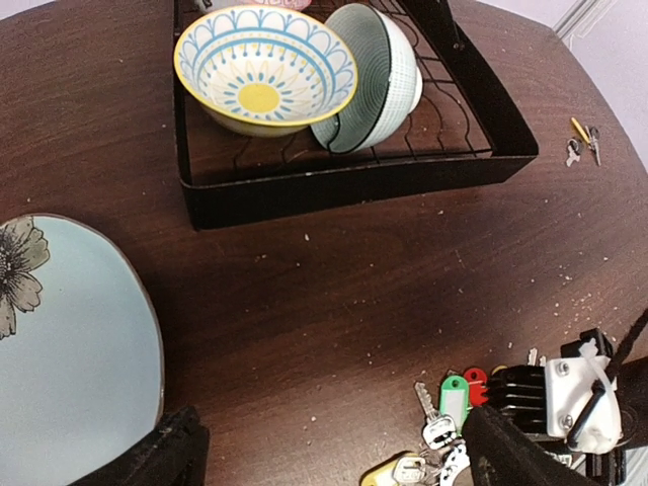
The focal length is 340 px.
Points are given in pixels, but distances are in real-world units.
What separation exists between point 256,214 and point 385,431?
0.17m

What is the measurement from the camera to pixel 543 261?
0.30 meters

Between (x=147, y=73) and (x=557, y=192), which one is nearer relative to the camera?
(x=147, y=73)

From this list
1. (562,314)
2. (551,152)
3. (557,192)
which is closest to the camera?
(562,314)

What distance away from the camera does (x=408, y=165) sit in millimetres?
200

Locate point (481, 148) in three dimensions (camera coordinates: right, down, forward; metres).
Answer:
(0.142, -0.101, 0.298)

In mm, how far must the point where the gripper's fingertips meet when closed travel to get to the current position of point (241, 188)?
122

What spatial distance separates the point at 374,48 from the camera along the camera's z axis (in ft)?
0.66

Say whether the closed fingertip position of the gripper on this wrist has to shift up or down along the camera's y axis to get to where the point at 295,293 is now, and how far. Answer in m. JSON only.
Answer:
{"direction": "up", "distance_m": 0.025}

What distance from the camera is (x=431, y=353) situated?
240 mm

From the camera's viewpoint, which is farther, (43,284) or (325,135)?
(325,135)

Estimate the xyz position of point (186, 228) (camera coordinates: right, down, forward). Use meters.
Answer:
(-0.103, -0.017, 0.223)

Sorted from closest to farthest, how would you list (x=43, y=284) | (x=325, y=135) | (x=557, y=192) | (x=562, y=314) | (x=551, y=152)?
1. (x=43, y=284)
2. (x=325, y=135)
3. (x=562, y=314)
4. (x=557, y=192)
5. (x=551, y=152)

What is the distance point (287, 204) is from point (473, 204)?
18.4 centimetres

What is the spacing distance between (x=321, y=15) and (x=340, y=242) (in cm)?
26.7

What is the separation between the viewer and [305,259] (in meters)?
0.24

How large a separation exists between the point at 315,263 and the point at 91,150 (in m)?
0.21

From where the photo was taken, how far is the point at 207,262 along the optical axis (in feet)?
0.72

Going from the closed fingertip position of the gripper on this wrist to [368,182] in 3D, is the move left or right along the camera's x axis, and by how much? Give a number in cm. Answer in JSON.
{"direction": "right", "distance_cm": 2.0}

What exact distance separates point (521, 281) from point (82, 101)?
440 millimetres

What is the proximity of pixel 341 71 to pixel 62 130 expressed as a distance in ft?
0.79

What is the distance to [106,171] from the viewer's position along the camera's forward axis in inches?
8.60

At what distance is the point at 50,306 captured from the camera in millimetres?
172

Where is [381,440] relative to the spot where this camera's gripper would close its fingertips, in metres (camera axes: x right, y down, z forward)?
(0.032, 0.077, 0.116)

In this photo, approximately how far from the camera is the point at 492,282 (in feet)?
0.91

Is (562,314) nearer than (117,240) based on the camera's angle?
No

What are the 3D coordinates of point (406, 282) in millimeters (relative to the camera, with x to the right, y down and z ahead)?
(55, 22, 254)
